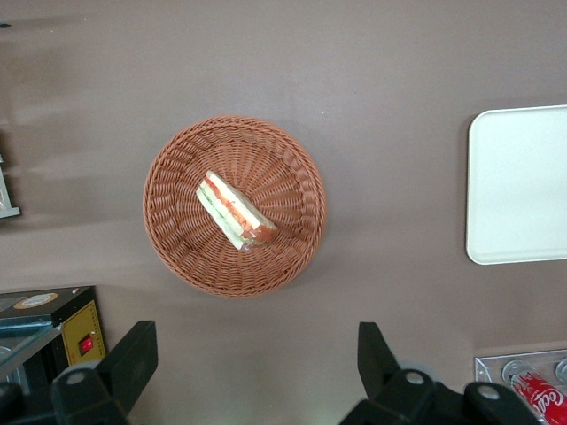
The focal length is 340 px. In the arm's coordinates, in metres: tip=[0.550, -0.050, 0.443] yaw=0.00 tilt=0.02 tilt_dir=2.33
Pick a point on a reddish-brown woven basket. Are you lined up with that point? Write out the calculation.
Reddish-brown woven basket: at (251, 152)
Going straight down, the gripper lands at: (281, 210)
Error right in the picture ≈ -0.048 m
Error up in the picture ≈ 0.098 m
Picture right, in the arm's axes = (cos(yaw), sin(yaw)) = (cos(0.00), sin(0.00)) = (1.000, 0.000)
Picture up, in the arm's axes = (-sin(yaw), cos(yaw)) = (0.000, 1.000)
Move = error right · picture right + error up · picture up = -0.048 · (1.000, 0.000) + 0.098 · (0.000, 1.000) = (-0.048, 0.098) m
Target = tip + move = (0.550, -0.050) + (-0.048, 0.098) = (0.502, 0.048) m
Length of the move = √((-0.048)² + 0.098²) = 0.109 m
Lined up (within 0.02 m)? 0.109 ≥ 0.02, so no
